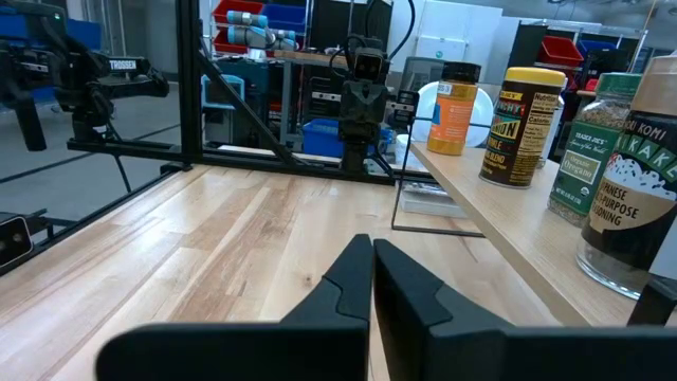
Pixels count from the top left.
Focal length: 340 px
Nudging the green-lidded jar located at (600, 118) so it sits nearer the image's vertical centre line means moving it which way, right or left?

left

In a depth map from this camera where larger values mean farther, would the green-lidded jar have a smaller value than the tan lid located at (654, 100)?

no

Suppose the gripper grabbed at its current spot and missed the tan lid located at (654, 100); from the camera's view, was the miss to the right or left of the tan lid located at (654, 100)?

left

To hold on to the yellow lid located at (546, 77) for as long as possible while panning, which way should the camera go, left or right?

right

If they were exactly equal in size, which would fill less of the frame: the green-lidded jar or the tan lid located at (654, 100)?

the green-lidded jar

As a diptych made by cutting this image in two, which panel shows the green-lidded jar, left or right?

right

